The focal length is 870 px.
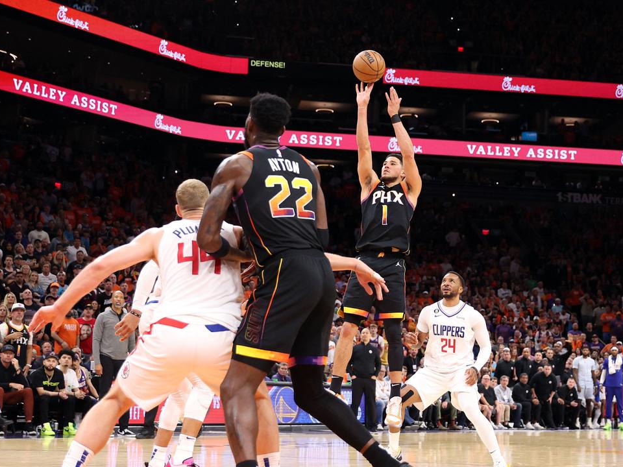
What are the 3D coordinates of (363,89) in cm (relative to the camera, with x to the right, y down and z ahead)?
(51, -141, 859)

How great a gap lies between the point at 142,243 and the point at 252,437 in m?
1.44

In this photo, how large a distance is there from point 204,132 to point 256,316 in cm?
2843

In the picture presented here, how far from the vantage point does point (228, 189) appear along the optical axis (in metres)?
5.33

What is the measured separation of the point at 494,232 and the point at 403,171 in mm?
27484

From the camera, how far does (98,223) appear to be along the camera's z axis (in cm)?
2500

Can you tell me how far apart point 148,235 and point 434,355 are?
5216 millimetres

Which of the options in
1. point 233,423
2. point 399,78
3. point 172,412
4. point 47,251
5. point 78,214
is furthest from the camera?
point 399,78

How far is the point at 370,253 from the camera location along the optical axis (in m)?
9.35

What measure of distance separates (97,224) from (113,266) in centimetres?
2017

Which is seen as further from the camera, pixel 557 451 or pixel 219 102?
pixel 219 102

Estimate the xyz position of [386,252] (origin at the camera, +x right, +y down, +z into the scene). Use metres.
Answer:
(0.80, 0.20, 9.32)

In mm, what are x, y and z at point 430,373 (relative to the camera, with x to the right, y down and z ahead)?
(1356, 1600, 9923)

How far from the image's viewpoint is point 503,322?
24.8 metres

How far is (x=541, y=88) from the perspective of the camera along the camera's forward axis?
35903 mm

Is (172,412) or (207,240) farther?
(172,412)

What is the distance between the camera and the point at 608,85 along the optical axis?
36.2m

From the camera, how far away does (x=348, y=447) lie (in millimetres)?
12303

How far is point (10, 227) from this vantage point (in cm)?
2148

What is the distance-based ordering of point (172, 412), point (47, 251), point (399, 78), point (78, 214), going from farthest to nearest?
point (399, 78), point (78, 214), point (47, 251), point (172, 412)

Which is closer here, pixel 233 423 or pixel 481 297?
pixel 233 423

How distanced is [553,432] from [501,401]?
6.26ft

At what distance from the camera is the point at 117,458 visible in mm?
9814
